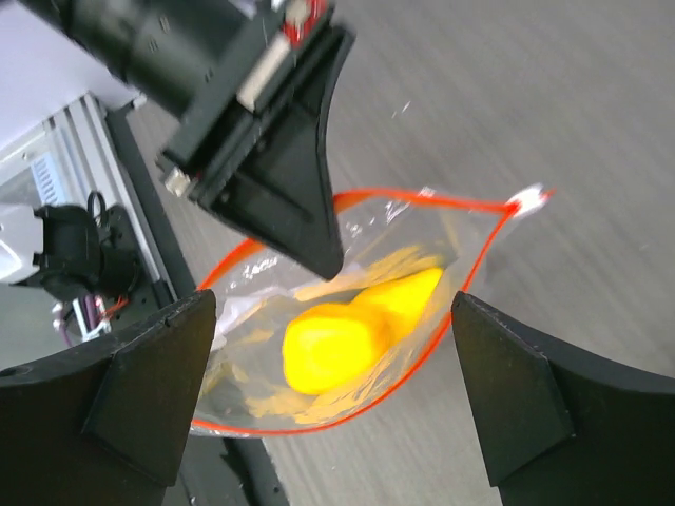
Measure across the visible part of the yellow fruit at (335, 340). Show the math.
Physical size ~ 9.7 cm
Endpoints: (283, 367), (384, 317)
Size in pixels = sqrt((384 - 283)**2 + (367 - 317)**2) = 113 px
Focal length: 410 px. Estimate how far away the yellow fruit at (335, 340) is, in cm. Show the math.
Distance = focal length * physical size / size in pixels = 410 * 9.7 / 113 = 35.2 cm
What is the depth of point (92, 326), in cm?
52.8
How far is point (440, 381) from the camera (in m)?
0.414
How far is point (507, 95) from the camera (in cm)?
47.3
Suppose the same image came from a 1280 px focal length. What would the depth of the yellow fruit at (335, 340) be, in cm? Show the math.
Distance = focal length * physical size / size in pixels = 1280 * 9.7 / 113 = 109.9 cm
